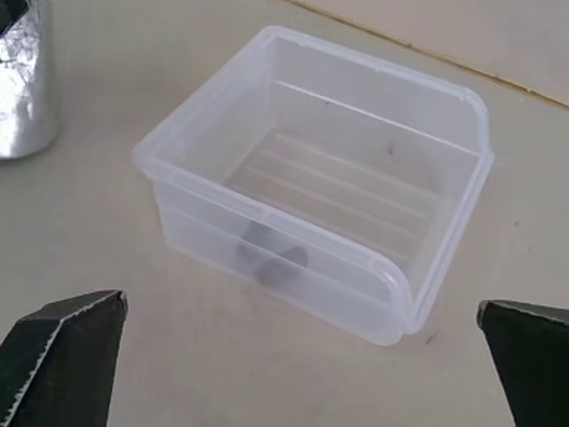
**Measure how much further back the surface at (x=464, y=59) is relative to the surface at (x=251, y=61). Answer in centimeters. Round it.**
11 cm

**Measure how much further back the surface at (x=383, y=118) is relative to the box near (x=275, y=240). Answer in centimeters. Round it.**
6 cm

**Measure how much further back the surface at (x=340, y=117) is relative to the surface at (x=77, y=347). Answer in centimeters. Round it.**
19 cm

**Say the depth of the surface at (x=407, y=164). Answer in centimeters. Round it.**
27 cm

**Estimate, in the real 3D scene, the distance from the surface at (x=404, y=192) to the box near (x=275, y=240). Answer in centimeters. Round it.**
8 cm

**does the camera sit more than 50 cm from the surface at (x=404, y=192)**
no

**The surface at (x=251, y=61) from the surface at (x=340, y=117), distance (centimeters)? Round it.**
5 cm

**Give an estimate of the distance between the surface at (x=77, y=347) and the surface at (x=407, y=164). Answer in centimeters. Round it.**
21 cm

